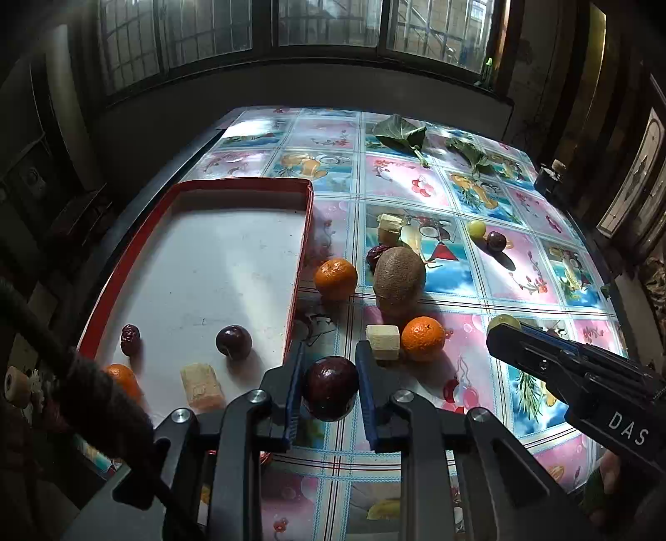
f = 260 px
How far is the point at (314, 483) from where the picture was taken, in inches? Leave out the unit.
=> 5.3
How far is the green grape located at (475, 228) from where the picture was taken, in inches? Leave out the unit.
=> 10.8
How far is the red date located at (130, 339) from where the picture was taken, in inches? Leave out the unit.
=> 6.7
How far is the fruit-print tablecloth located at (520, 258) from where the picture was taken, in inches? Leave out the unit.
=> 10.7
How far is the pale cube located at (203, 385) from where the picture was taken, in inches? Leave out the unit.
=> 5.8
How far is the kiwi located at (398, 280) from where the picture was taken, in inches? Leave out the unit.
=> 7.8
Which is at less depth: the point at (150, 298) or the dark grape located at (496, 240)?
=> point at (150, 298)
